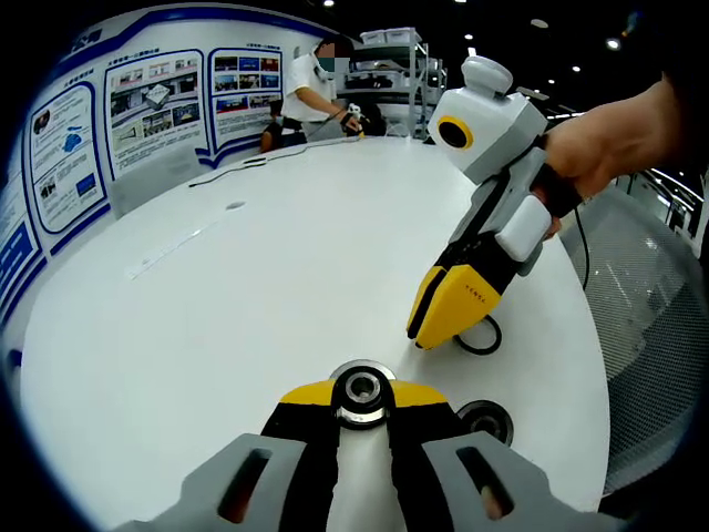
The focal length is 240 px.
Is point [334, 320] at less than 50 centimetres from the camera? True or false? True.
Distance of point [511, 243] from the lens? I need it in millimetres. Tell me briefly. Looking through the camera, point [511, 243] is about 96 millimetres away.
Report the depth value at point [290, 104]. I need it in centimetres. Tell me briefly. Point [290, 104] has a depth from the camera of 118.2 centimetres.
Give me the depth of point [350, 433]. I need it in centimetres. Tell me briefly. The camera sees point [350, 433] at a depth of 11.3 centimetres.
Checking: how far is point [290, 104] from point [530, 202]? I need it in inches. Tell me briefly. From point [290, 104] to point [530, 202] it is 62.7 inches.
